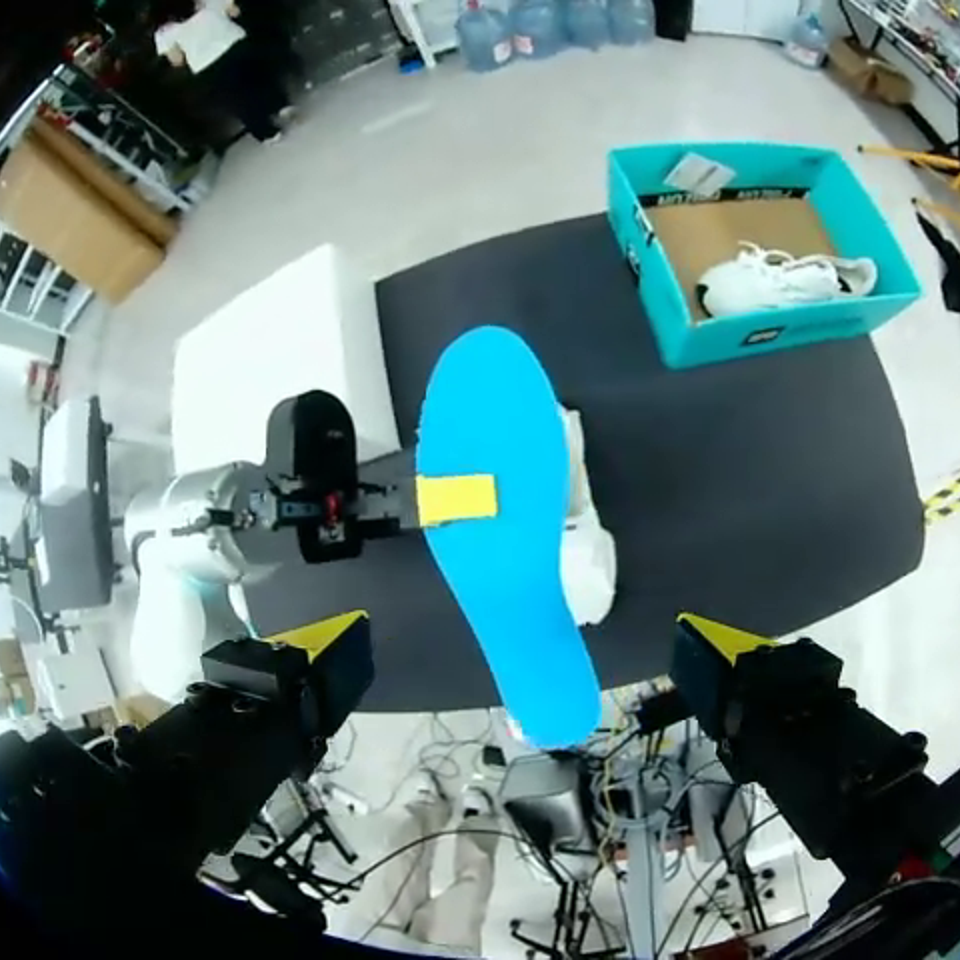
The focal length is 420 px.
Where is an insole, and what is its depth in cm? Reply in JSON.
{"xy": [489, 419], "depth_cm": 23.2}
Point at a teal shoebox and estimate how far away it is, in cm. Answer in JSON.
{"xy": [689, 201], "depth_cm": 55.5}
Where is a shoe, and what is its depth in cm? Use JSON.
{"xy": [765, 279], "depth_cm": 46.1}
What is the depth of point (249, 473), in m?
0.251
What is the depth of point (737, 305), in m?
0.486
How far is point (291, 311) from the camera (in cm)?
50.7
